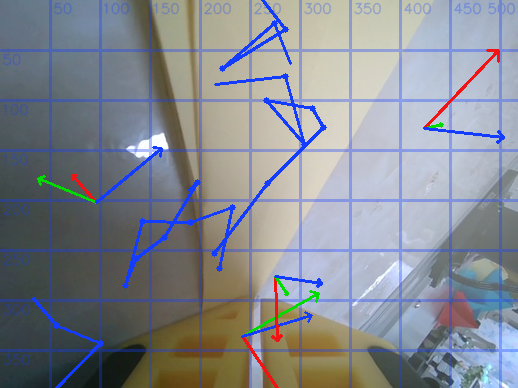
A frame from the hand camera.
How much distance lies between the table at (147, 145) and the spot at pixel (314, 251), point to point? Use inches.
2.9 inches
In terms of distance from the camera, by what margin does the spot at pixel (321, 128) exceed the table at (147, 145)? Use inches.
1.1 inches
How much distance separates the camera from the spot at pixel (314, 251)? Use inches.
4.3 inches
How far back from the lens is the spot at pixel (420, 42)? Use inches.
3.6 inches
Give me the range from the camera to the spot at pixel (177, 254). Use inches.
2.5 inches
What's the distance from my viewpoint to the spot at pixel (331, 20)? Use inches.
2.5 inches
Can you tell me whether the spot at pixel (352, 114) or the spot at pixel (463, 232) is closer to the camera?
the spot at pixel (352, 114)
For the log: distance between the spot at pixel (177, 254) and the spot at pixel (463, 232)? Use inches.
13.7 inches
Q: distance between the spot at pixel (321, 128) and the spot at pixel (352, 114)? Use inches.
0.5 inches
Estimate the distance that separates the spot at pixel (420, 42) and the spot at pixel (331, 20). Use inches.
1.8 inches
